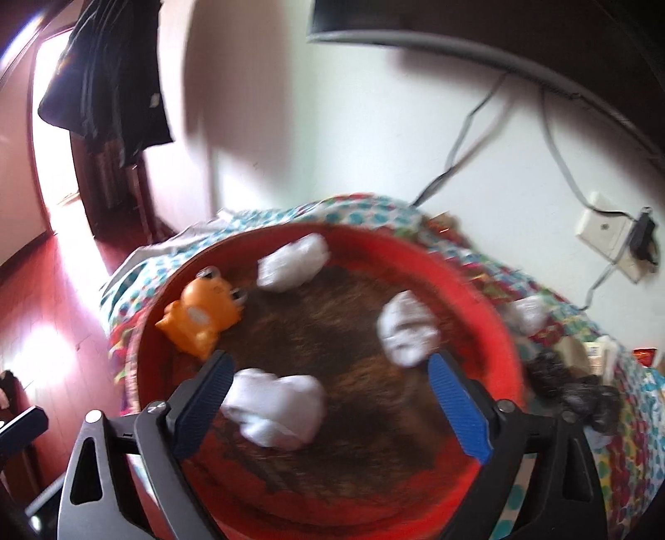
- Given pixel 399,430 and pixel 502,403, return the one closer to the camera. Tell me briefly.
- Pixel 502,403 is closest.
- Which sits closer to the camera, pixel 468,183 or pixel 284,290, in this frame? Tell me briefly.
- Pixel 284,290, it seems.
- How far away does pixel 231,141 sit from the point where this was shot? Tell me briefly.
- 64.4 cm.
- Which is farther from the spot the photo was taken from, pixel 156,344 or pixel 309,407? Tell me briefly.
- The more distant is pixel 156,344.
